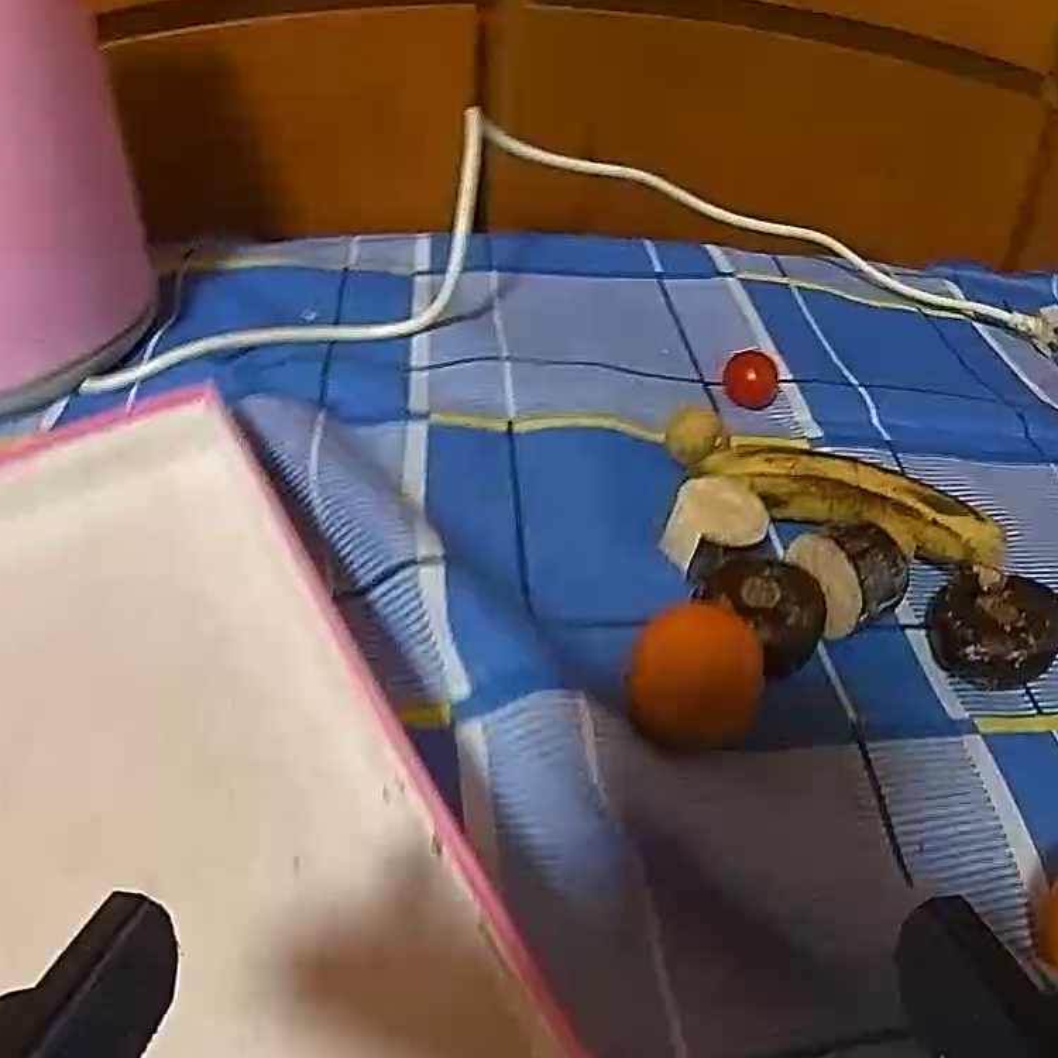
Query: If you stood beside the camera facing the same way as the lens, which side is the small orange near <694, 675> on, left or right?
Result: right
Query: Which border of the image, left or right, is nearer to the small orange near <694, 675>?
Result: right
